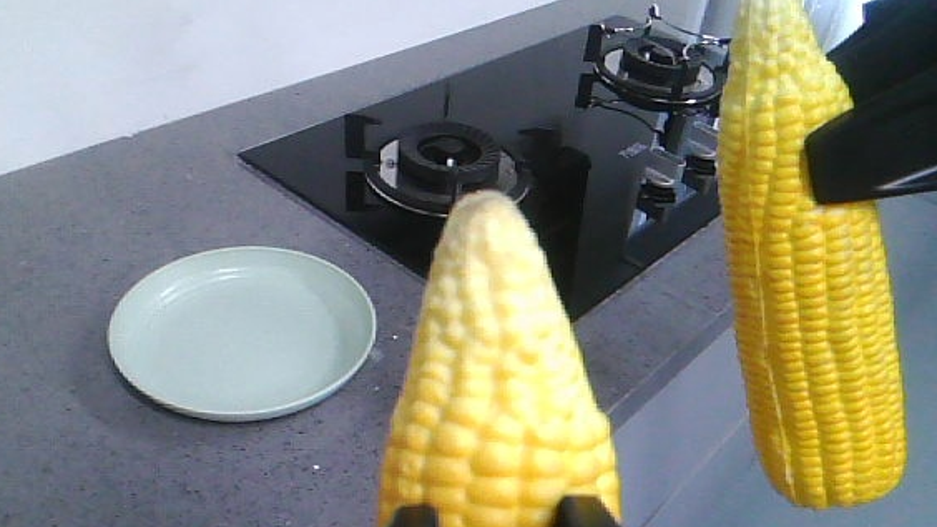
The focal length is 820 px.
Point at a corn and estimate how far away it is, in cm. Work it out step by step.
Position in the image: (499, 426)
Edges: (381, 487), (618, 487)
Span in the image = 618 - 381 = 237 px
Real span ≈ 3.5 cm
Depth = focal length * real span / span in the image = 820 * 3.5 / 237 = 12.1 cm
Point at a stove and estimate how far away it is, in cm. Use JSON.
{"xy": [590, 125], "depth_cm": 95.8}
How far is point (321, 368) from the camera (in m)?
0.624
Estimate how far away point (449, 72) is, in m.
1.054
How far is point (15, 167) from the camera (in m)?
0.791
